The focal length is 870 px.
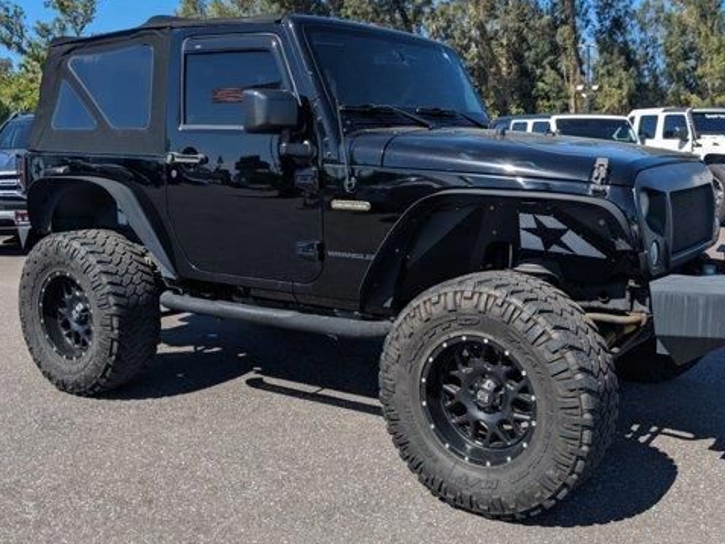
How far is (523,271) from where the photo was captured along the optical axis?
156 inches

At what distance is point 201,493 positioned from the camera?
374 cm

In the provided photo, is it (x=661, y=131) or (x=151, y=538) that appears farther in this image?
(x=661, y=131)

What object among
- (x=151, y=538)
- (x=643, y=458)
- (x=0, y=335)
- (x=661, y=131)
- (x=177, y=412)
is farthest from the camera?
(x=661, y=131)

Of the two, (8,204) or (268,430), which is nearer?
(268,430)

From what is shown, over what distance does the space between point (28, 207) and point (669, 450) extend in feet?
13.0

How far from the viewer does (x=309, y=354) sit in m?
5.96

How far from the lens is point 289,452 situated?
4.18 meters

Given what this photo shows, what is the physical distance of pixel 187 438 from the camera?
4387 mm

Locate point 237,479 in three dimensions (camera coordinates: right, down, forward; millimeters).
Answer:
(-545, 910, 3869)

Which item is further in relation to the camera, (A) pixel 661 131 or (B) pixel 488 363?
(A) pixel 661 131

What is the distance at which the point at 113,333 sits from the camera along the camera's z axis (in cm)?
473

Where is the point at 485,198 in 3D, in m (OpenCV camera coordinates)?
(0.52, -0.31, 3.66)

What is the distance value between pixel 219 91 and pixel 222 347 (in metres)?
2.22

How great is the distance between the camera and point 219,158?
14.7 feet

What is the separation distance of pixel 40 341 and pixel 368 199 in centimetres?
235

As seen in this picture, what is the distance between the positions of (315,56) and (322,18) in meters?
0.33

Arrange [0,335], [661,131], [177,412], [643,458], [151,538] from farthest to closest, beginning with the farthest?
[661,131], [0,335], [177,412], [643,458], [151,538]

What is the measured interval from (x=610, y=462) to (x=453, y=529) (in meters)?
1.00

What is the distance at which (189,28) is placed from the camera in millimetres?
4669

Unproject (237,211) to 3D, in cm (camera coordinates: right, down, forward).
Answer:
(-63, -30, 445)

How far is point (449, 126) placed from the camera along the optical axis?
454 centimetres

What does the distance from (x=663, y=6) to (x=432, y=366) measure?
49.8 m
